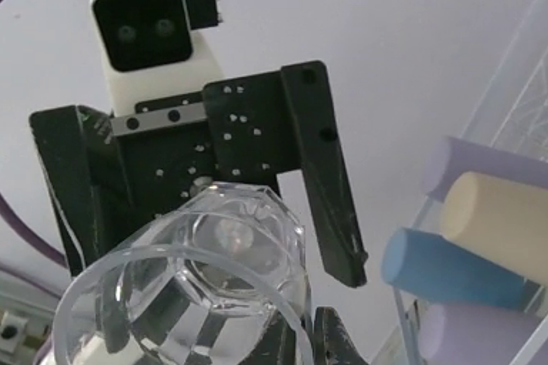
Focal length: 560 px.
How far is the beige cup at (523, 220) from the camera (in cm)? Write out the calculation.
True size ~ 7.0 cm
Edges: (502, 265), (539, 188)
Size in pixels = sqrt((539 - 502)**2 + (265 - 188)**2) = 85 px
Depth = focal length * true size / size in pixels = 560 * 7.0 / 85 = 46.1 cm
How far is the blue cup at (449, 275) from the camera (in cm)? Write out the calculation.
True size ~ 14.5 cm
Edges: (387, 247), (518, 308)
Size in pixels = sqrt((518 - 387)**2 + (308 - 247)**2) = 145 px
Depth = focal length * true size / size in pixels = 560 * 14.5 / 145 = 56.0 cm
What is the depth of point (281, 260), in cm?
14.7
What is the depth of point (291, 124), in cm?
27.1
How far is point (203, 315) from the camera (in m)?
0.161
